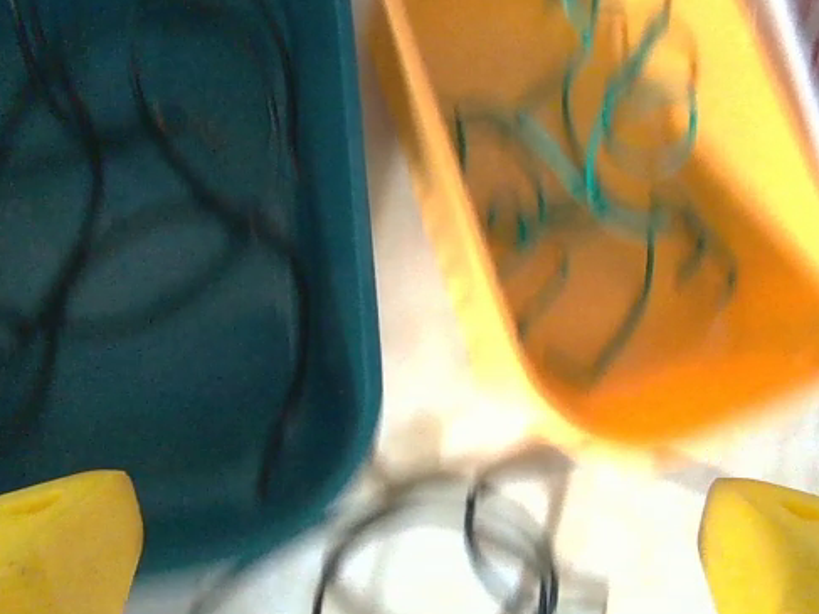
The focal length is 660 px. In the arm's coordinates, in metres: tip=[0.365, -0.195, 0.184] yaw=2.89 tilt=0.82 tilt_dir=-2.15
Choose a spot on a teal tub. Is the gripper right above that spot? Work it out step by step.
Teal tub: pixel (343, 195)
Going straight down, the gripper lands at: (289, 490)
Offset right in the image ≈ 0.010 m
Offset up in the image ≈ 0.094 m
Image right, in the arm's axes = (cos(yaw), sin(yaw)) = (cos(2.89), sin(2.89)) = (-0.969, 0.249)
Image up, in the arm's axes = (-sin(yaw), cos(yaw)) = (-0.249, -0.969)
Move = offset right * image right + offset up * image up = 0.010 * (-0.969, 0.249) + 0.094 * (-0.249, -0.969) = (-0.033, -0.089) m
New position = tip + move = (0.365, -0.195) + (-0.033, -0.089) = (0.332, -0.284) m
Distance to move = sqrt((-0.033)^2 + (-0.089)^2) = 0.095 m
Lined up (within 0.02 m)? 0.095 >= 0.02, so no
